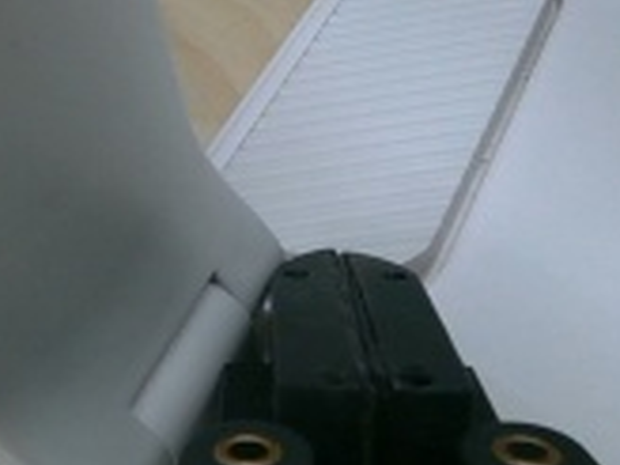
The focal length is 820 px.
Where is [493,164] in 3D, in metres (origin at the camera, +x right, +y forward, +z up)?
(0.033, 0.153, 0.012)

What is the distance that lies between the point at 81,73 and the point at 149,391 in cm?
3.4

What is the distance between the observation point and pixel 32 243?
7.1 centimetres

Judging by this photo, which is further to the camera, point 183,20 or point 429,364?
point 183,20

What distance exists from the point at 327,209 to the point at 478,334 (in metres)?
0.033

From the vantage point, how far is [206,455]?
2.65 inches

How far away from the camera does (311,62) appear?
6.42 inches

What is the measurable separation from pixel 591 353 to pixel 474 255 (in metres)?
0.025

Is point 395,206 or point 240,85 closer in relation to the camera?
point 395,206

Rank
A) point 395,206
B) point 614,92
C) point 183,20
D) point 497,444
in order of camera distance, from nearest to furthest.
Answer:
1. point 497,444
2. point 395,206
3. point 614,92
4. point 183,20

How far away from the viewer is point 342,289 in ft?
0.319

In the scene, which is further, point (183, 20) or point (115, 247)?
point (183, 20)

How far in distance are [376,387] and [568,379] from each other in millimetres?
56

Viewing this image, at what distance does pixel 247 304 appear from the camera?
0.100 m

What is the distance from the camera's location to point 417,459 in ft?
0.245

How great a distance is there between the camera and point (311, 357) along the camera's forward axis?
0.263 ft

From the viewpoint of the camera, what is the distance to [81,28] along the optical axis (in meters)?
0.073

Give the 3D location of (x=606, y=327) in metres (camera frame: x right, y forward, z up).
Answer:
(0.046, 0.131, -0.015)

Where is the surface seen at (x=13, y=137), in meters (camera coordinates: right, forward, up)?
(-0.025, 0.067, 0.008)

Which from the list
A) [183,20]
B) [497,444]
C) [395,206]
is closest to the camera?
[497,444]

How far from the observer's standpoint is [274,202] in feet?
0.461

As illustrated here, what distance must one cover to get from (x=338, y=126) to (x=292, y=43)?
0.027 metres

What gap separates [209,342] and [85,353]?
1.9cm
